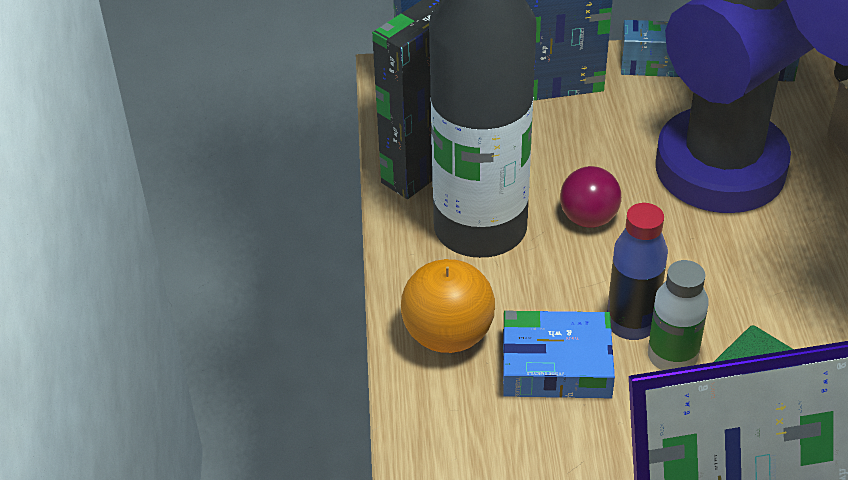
The distance from the camera to point 671,134 is 131.5 cm.
The camera sees the ball near 590,196 at a depth of 123.9 cm.
As the crow flies, the box near 557,354 to point 671,134 is 29.6 cm.
In camera coordinates, the bottle near 679,317 has a depth of 110.5 cm.
From where the picture was taken, the box near 557,354 is about 113.5 cm away.
